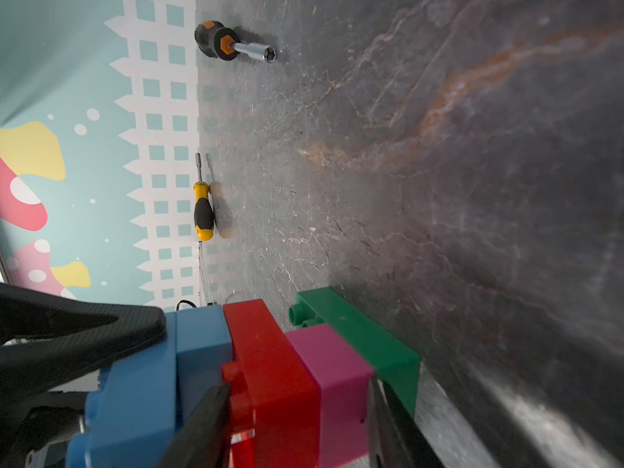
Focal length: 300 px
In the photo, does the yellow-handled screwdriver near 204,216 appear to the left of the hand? yes
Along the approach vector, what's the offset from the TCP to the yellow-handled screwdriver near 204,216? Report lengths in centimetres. The gripper's remaining advance to be level with the yellow-handled screwdriver near 204,216 is 40.3 cm.
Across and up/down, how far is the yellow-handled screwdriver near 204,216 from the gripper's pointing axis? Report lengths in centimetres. The in-plane displacement from the gripper axis to the yellow-handled screwdriver near 204,216 amounts to 15.6 cm left and 10.3 cm down.
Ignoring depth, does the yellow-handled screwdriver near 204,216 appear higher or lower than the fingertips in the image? In the image, the yellow-handled screwdriver near 204,216 appears higher than the fingertips.
